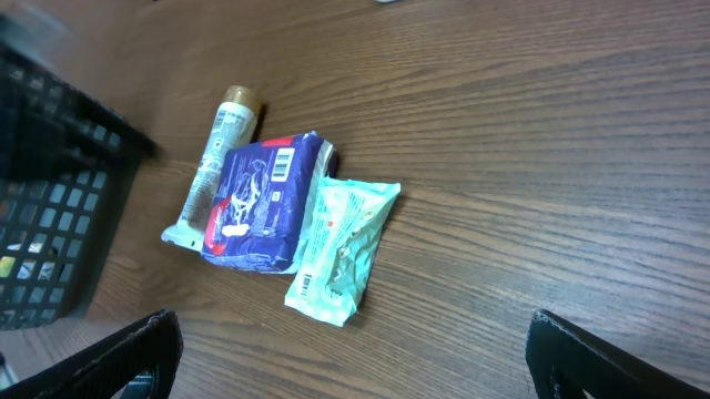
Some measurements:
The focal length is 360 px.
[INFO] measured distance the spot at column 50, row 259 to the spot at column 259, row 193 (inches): 15.8
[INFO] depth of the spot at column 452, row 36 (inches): 13.5
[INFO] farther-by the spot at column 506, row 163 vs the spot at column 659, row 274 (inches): 2.7
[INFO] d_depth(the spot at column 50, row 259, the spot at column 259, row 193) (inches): 7.0
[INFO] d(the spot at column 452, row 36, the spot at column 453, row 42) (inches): 0.3
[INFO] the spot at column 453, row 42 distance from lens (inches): 13.4
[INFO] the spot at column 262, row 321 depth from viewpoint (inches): 14.3
